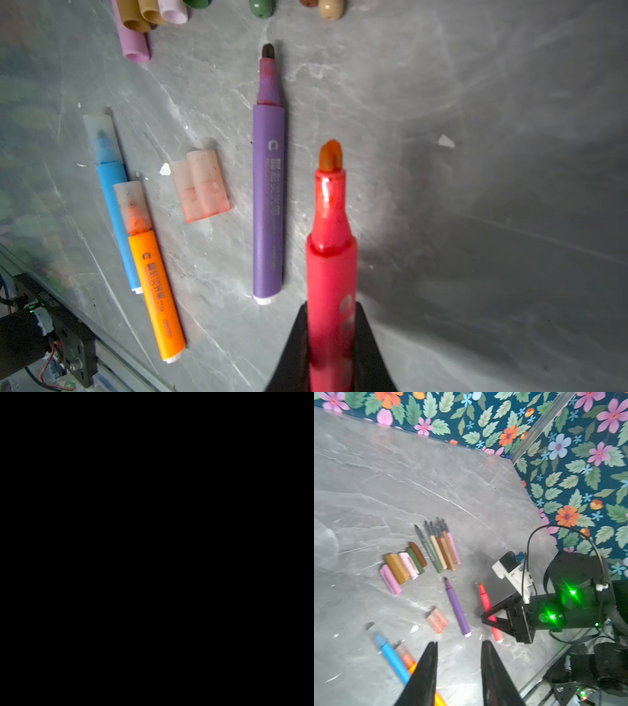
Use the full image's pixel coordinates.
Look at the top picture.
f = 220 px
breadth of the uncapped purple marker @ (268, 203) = 1.6cm
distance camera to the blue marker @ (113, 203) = 16.7cm
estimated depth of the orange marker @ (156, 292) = 16.8cm
